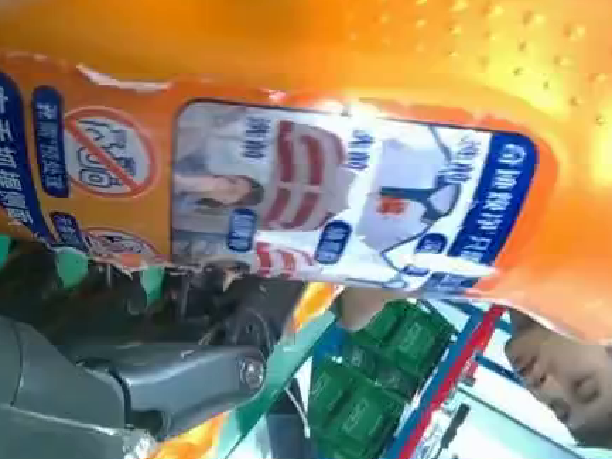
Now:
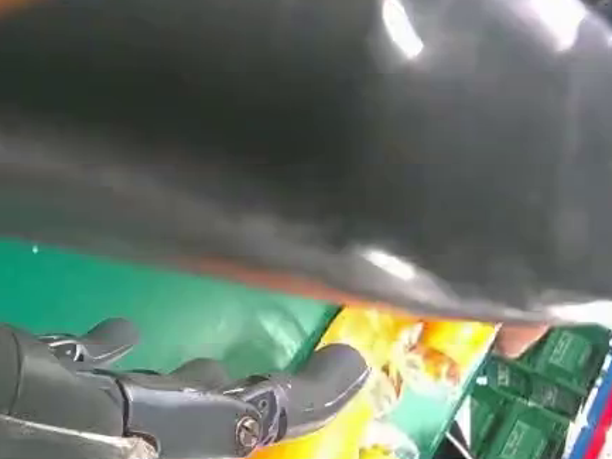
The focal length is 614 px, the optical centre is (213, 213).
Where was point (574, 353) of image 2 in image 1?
[420, 343]
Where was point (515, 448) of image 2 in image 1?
[355, 421]
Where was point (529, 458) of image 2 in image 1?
[366, 431]
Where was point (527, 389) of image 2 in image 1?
[375, 370]
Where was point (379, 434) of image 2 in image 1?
hidden
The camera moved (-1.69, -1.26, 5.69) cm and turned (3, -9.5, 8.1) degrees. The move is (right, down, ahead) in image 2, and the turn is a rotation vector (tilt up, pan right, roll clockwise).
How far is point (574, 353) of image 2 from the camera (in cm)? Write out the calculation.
In image 1: (420, 343)
Lens distortion: small
With the camera's turn undone = (420, 343) rotated by (-3, 9.5, -8.1) degrees = (565, 347)
Parallax in x = 565 - 574 = -9 px, too small to triangulate
Depth ≈ 257.0 cm
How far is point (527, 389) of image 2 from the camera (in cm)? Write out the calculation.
In image 1: (375, 370)
Lens distortion: small
With the camera's turn undone = (375, 370) rotated by (-3, 9.5, -8.1) degrees = (518, 382)
Parallax in x = 518 - 527 = -9 px, too small to triangulate
Depth ≈ 256.7 cm
